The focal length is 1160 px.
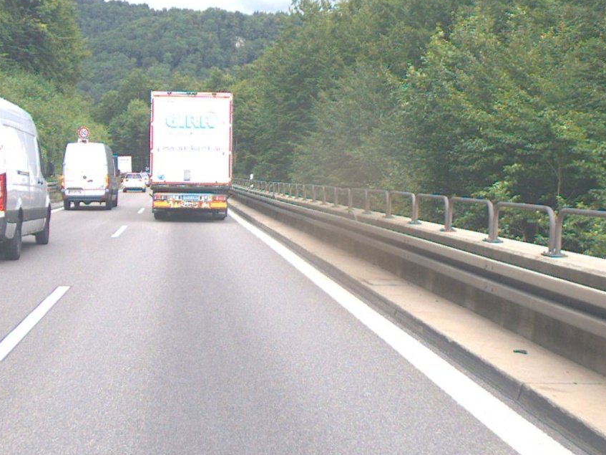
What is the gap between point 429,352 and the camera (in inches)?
403

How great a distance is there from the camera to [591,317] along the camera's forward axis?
8.52 metres

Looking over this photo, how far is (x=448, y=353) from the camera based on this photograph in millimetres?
10143

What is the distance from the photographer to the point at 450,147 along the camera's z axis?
3478 cm

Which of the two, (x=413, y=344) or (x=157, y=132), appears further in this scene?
(x=157, y=132)

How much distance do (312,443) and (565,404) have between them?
1.77 meters

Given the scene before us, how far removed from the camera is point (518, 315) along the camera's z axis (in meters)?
10.7

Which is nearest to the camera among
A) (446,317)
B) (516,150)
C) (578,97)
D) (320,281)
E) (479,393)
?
(479,393)

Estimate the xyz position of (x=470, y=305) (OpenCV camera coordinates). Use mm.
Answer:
(1769, 786, 12486)

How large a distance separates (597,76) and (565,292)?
1968cm

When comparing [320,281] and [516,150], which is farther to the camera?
[516,150]

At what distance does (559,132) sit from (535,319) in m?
16.3

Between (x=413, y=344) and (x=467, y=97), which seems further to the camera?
(x=467, y=97)

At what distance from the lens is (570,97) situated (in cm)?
3039

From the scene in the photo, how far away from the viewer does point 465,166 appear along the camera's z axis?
101 ft

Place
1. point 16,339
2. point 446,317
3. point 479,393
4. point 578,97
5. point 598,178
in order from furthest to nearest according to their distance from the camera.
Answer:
point 578,97, point 598,178, point 446,317, point 16,339, point 479,393

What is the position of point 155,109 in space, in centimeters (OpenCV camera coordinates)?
(-448, -341, 3487)

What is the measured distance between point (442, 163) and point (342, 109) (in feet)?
91.7

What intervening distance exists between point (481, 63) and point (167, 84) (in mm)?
9583

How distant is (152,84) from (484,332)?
25.5 m

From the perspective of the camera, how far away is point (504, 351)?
31.1 ft

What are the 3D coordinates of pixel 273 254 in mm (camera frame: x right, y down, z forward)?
(-564, 480, 22308)

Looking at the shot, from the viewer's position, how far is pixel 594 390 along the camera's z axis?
7878 millimetres
